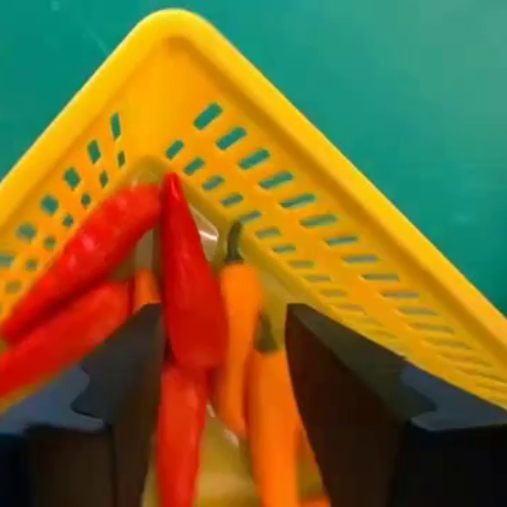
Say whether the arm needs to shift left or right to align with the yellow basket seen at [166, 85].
Left
